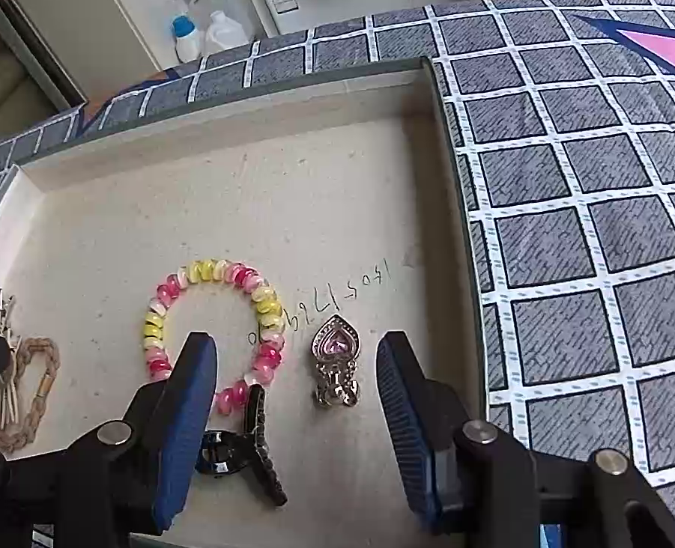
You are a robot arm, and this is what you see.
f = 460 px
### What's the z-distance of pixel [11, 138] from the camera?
36.5 cm

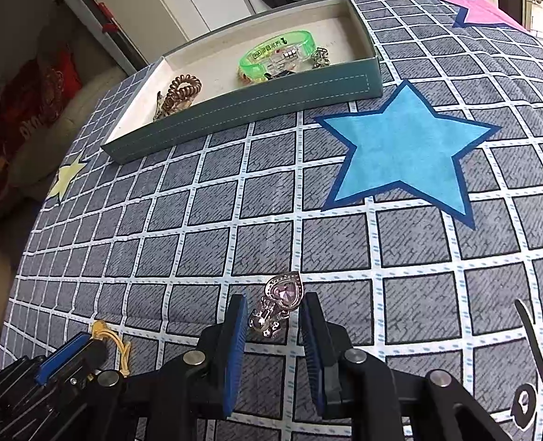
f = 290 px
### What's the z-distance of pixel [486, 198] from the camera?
12.8 cm

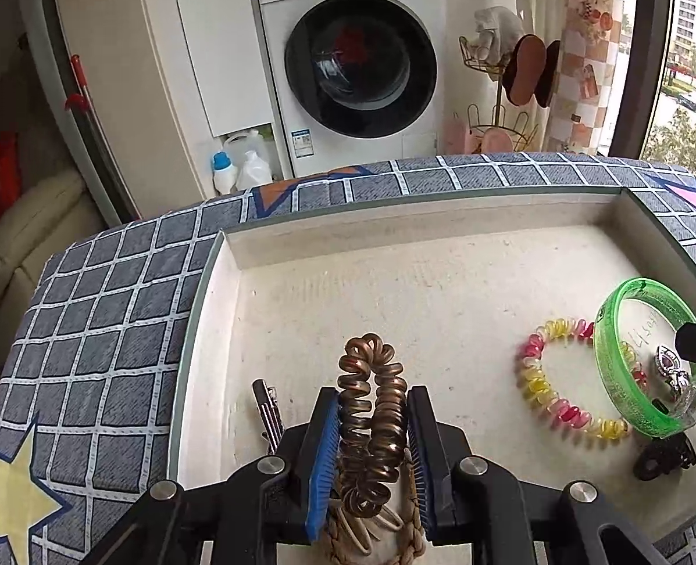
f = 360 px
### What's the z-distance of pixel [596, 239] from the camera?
21.1 cm

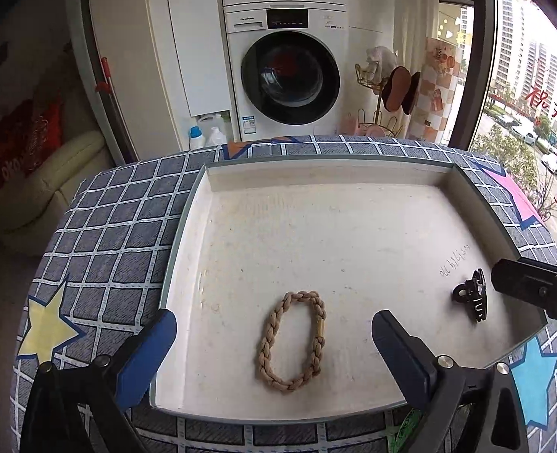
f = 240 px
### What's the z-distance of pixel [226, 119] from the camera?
122.1 cm

